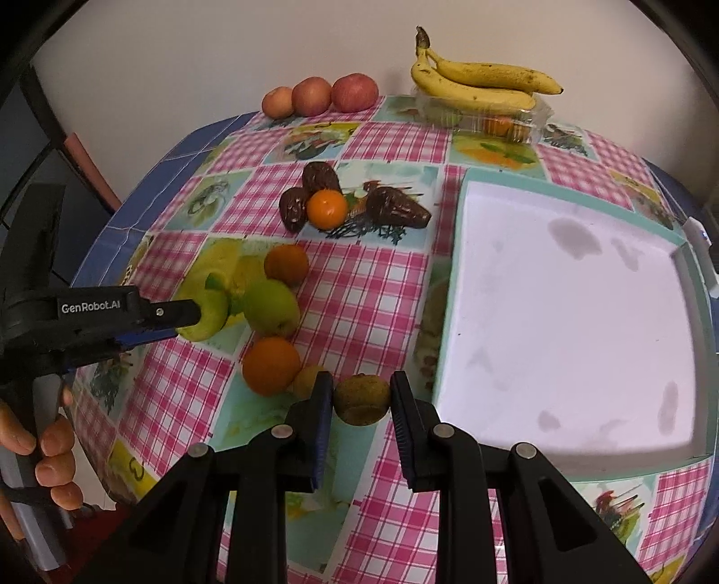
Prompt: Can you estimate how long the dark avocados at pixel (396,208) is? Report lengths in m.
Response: 0.052

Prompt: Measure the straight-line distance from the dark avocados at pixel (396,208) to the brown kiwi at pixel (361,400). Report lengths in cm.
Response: 16.3

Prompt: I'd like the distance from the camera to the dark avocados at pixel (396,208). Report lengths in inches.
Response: 8.4

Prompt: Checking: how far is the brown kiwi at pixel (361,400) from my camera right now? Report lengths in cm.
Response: 10.4

